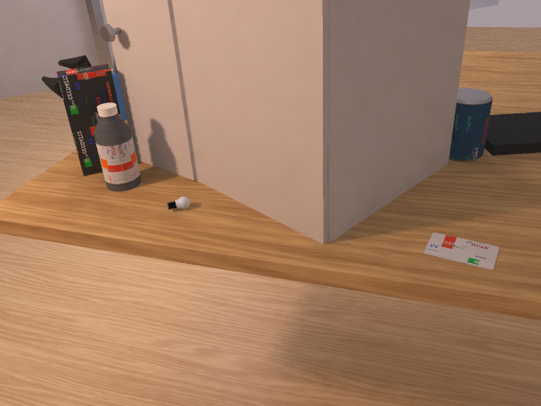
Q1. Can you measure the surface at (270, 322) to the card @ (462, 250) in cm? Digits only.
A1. 98.2

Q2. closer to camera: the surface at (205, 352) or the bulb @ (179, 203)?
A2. bulb @ (179, 203)

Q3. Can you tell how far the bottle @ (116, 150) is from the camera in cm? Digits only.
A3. 82.9

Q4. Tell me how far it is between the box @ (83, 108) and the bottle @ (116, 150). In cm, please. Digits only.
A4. 10.9

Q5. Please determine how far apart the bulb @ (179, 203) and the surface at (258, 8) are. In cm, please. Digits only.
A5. 31.9

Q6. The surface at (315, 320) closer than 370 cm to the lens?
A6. yes

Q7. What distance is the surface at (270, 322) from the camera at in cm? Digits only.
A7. 157.1

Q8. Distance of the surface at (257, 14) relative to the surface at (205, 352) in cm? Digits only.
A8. 109.7

